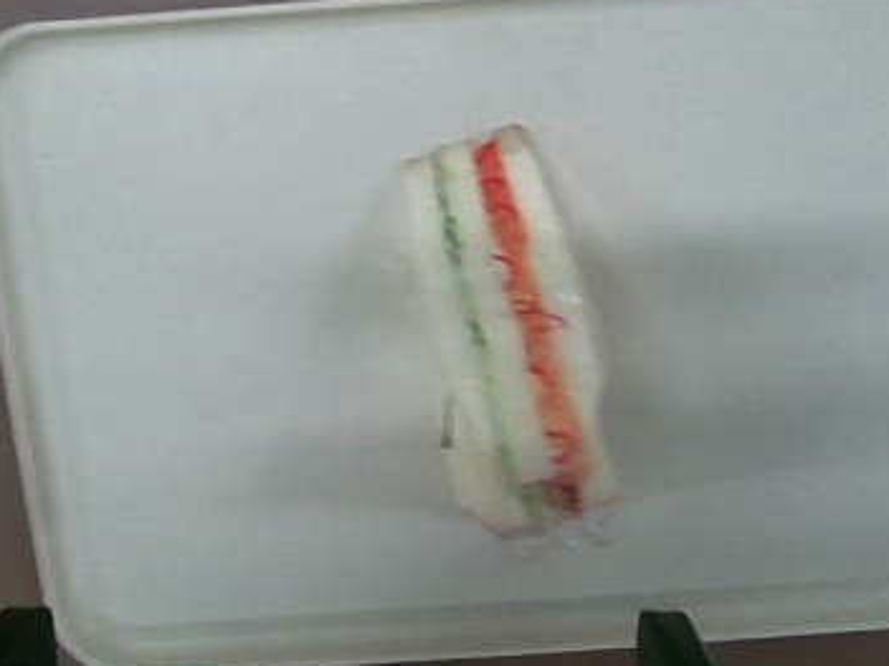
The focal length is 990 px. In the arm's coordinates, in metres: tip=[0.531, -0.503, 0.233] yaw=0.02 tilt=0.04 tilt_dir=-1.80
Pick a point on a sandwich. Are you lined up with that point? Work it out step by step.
Sandwich: pixel (507, 335)
Spot straight below the gripper: (398, 323)
Offset right in the picture ~ 0.038 m
Offset up in the picture ~ 0.009 m
Picture right, in the arm's axes = (cos(yaw), sin(yaw)) = (cos(0.02), sin(0.02)) = (1.000, 0.020)
Picture up, in the arm's axes = (-sin(yaw), cos(yaw)) = (-0.020, 1.000)
Move = offset right * picture right + offset up * picture up = 0.038 * (1.000, 0.020) + 0.009 * (-0.020, 1.000) = (0.038, 0.010) m
New position = tip + move = (0.531, -0.503) + (0.038, 0.010) = (0.569, -0.493) m
Length of the move = sqrt(0.038**2 + 0.010**2) = 0.039 m
Lined up (within 0.02 m)? 0.039 >= 0.02, so no
